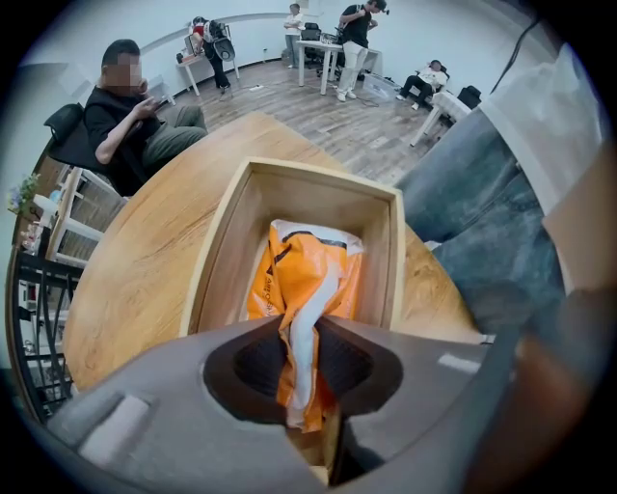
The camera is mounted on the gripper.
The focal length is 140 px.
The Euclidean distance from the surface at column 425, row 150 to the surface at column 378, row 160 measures 0.984 m.
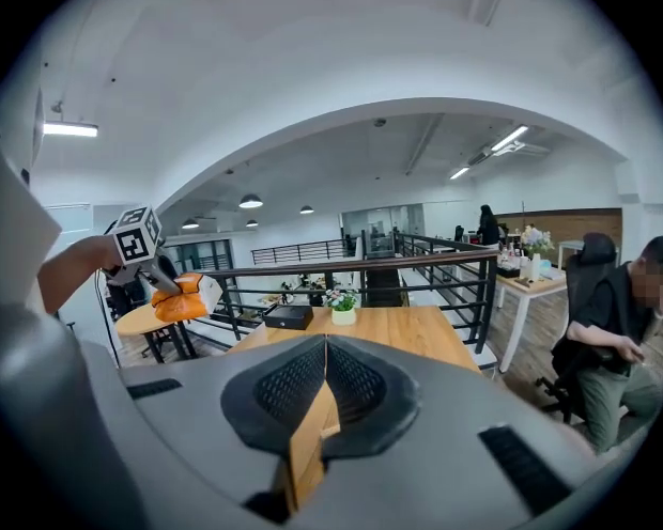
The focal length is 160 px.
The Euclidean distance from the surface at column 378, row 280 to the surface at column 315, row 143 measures 4.589 m.
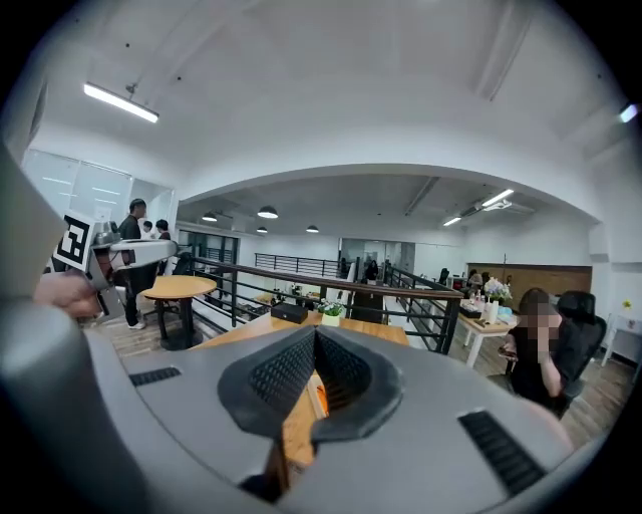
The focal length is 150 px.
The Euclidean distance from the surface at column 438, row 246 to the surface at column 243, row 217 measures 8.579 m.
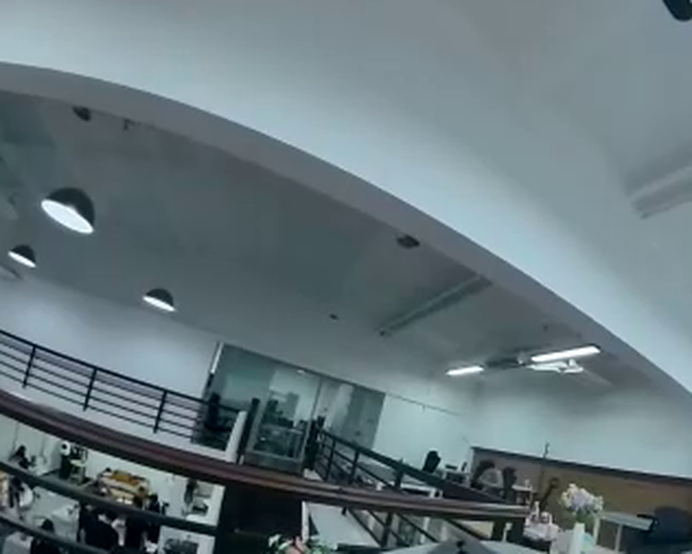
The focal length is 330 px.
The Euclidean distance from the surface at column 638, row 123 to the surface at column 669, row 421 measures 3.973 m.
